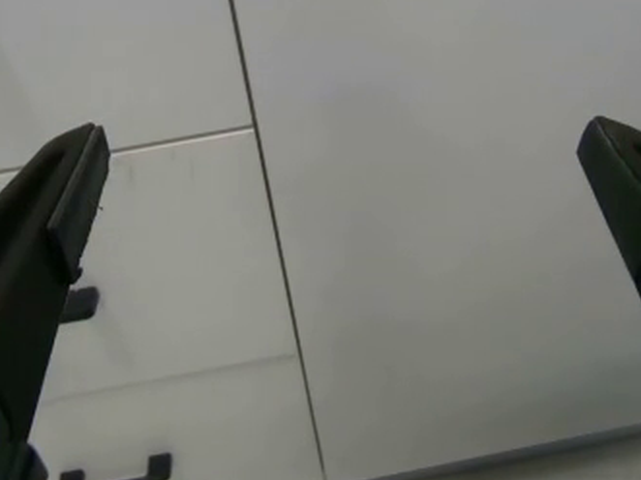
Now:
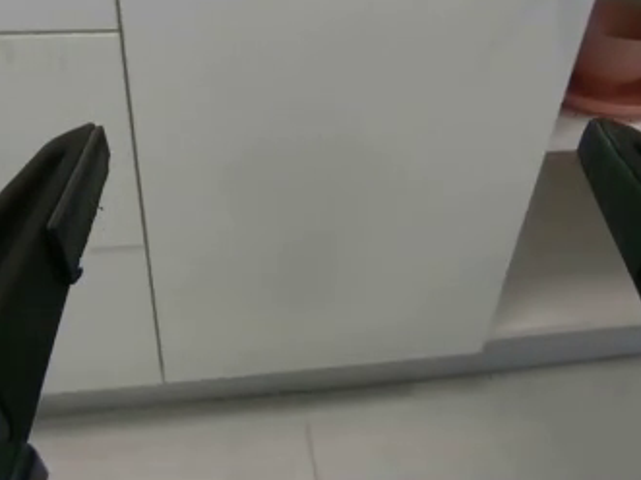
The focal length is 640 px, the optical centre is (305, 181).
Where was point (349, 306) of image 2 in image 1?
[534, 385]
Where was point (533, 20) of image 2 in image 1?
out of view
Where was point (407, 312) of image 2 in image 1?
[602, 382]
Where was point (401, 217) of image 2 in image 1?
[596, 282]
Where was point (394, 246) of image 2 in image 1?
[587, 314]
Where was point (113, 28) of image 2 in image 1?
[246, 123]
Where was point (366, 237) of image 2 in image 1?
[554, 309]
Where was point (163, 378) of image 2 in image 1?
out of view
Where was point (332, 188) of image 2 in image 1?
[512, 262]
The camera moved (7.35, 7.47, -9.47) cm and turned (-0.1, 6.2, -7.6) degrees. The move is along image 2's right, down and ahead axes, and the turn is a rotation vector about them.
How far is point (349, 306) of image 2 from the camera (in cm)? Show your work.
Match in image 1: (534, 385)
Lens distortion: small
Corrected for the turn = (534, 385) rotated by (0.1, -6.2, 7.6) degrees = (431, 401)
Disparity in y = 401 - 306 = 95 px
Pixels from centre = 401 - 181 = 220 px
Depth = (focal length × move down - pixels from centre × move ahead) / disparity = (640 × 7.47 - 220 × (-9.47)) / 95 = (4780.8 - (-2083.4)) / 95 = 6864.2 / 95 = 72.3 cm
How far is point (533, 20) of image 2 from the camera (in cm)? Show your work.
Match in image 1: out of view, so can't triangulate
Depth ≈ 54.9 cm
